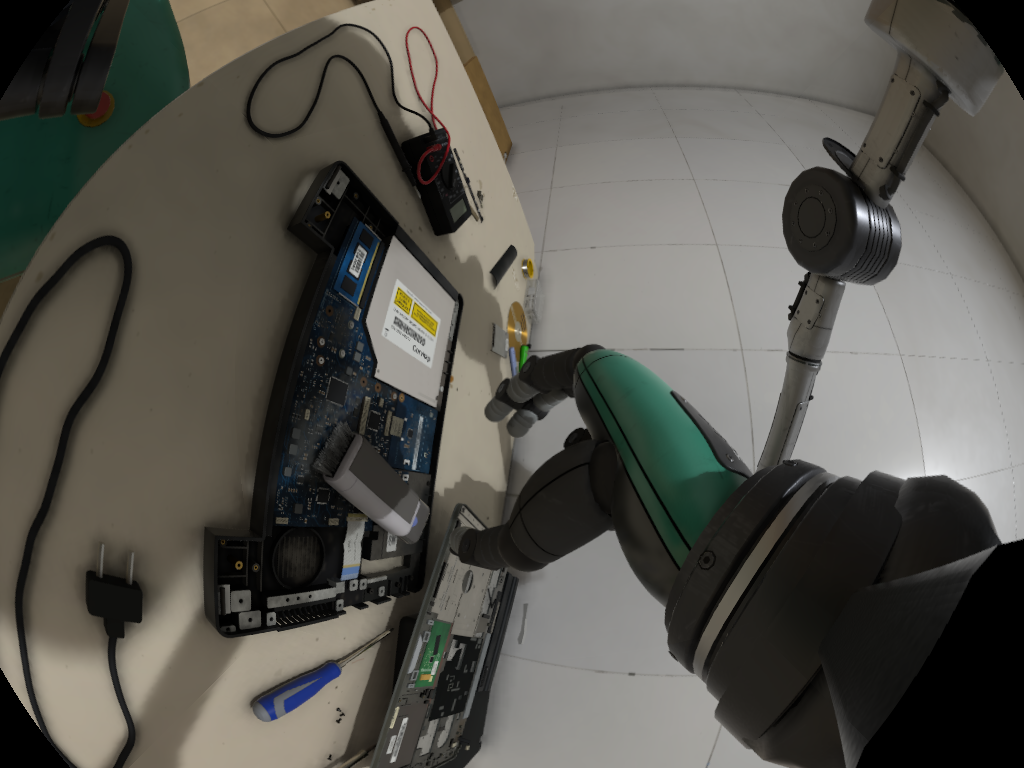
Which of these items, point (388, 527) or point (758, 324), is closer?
point (388, 527)

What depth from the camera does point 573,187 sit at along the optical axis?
964 mm

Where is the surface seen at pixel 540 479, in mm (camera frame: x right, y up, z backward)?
(9, -29, -105)

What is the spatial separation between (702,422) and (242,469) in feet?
0.816

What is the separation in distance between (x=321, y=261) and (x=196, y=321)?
10.6 cm

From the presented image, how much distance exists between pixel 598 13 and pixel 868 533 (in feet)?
6.333

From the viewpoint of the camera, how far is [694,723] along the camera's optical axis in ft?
1.101

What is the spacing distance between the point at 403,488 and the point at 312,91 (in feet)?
1.164

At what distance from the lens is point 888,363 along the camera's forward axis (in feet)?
1.495

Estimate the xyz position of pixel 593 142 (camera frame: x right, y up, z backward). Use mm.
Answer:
(300, 890, -1065)

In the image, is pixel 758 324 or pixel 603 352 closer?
pixel 603 352

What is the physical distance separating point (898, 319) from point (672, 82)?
1504mm

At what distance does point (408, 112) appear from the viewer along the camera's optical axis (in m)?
0.317

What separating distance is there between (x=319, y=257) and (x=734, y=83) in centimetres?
203.9

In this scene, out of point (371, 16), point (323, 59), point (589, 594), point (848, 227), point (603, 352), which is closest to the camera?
point (603, 352)

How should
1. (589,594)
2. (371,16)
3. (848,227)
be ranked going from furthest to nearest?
(589,594) > (371,16) > (848,227)

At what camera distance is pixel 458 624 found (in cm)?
34.5

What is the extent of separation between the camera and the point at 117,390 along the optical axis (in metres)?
0.098

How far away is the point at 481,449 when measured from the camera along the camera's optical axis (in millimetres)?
531

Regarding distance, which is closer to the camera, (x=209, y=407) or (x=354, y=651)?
(x=209, y=407)

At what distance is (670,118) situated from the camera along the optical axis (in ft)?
3.389

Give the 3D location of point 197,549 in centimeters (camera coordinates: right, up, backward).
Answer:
(-18.9, -9.9, -13.5)

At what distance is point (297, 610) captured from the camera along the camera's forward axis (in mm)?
194
